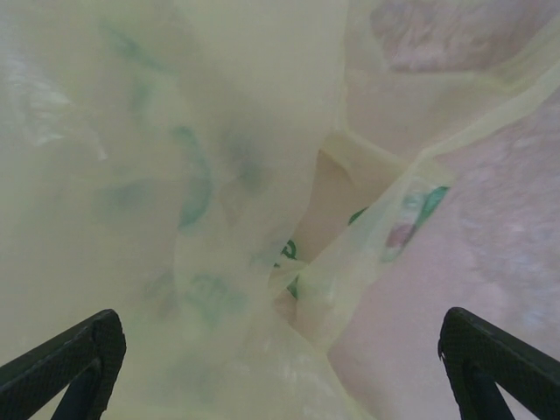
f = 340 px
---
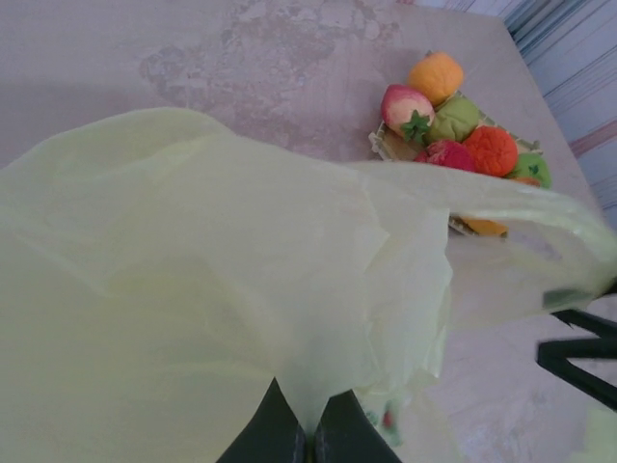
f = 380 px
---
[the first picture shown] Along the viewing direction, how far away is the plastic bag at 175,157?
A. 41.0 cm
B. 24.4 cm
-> B
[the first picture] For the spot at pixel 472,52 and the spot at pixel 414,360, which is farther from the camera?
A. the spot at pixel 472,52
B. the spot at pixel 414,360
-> A
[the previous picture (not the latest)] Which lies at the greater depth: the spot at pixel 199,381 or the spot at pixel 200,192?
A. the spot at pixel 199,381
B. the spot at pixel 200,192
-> B
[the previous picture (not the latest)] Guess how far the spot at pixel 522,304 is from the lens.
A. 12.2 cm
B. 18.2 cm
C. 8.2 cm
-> B
